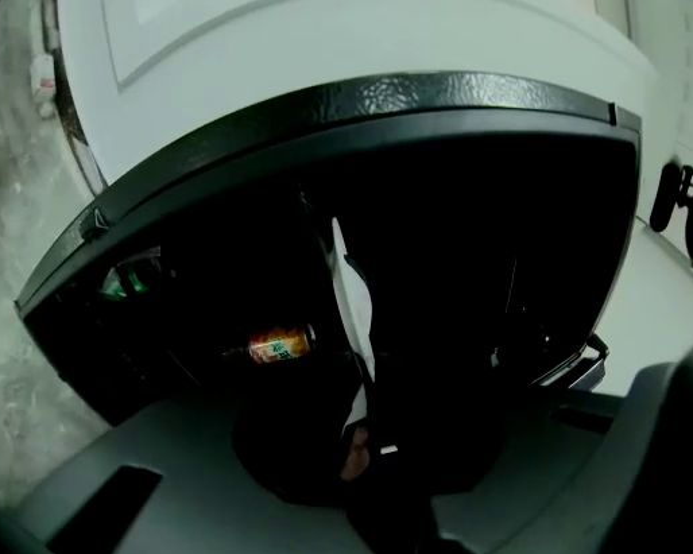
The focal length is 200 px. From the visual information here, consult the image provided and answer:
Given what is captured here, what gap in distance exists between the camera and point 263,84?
60 mm

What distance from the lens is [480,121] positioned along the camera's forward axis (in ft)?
0.212

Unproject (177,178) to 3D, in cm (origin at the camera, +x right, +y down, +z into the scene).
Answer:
(-7.6, -4.2, 7.0)

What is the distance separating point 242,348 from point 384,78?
0.395 meters

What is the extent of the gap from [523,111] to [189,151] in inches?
6.22

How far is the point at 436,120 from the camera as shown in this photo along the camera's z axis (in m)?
0.066

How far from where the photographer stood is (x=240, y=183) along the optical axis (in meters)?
0.076

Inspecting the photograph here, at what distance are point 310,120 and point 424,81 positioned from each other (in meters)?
0.050

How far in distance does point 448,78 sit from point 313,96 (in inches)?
2.27

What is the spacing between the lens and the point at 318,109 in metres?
0.063

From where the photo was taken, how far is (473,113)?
0.206ft

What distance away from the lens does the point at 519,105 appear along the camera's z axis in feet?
0.190

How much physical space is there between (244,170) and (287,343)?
29.5 centimetres

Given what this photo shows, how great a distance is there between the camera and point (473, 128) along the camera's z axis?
0.067 m

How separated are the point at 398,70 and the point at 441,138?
0.034 m

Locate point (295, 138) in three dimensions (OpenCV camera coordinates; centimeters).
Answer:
(-2.1, -5.4, 6.8)

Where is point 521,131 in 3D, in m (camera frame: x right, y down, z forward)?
(0.087, -0.071, 0.065)

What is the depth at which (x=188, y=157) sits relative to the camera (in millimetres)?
66
